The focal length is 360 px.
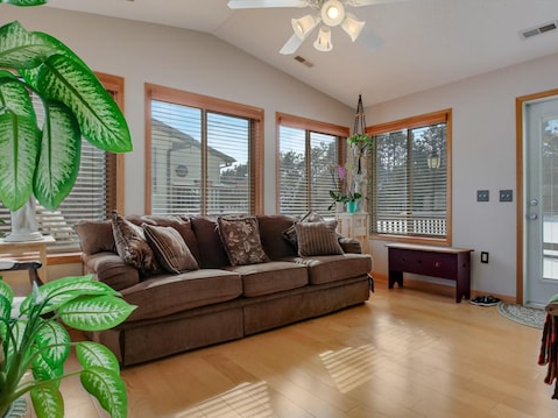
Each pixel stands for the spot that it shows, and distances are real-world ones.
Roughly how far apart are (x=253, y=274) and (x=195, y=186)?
1595 mm

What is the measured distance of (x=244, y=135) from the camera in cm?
457

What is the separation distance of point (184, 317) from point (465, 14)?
3390 mm

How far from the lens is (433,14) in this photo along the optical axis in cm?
310

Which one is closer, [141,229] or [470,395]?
[470,395]

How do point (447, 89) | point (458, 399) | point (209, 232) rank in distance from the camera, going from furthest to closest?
1. point (447, 89)
2. point (209, 232)
3. point (458, 399)

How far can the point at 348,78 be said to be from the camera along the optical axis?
4.57 meters

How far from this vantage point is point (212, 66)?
13.7 ft

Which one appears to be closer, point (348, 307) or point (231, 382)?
point (231, 382)

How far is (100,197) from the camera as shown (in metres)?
3.67

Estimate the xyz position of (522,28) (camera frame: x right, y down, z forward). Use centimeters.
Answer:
(216, -160, 302)

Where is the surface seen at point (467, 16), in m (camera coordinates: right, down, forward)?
(1.65, -1.69, 3.03)

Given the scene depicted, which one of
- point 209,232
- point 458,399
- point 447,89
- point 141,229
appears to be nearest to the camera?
point 458,399

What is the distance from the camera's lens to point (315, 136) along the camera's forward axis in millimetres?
5196

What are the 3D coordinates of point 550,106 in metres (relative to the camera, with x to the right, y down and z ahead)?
(2.78, -1.05, 3.46)

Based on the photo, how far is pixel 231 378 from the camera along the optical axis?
2246 mm

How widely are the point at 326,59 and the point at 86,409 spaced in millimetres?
3921

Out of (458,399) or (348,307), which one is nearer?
(458,399)

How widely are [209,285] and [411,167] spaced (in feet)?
10.8

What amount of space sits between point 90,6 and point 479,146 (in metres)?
4.12

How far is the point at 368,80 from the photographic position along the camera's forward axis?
4.52 meters

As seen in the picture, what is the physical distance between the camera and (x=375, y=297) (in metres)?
4.13

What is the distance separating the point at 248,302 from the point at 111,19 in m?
2.93
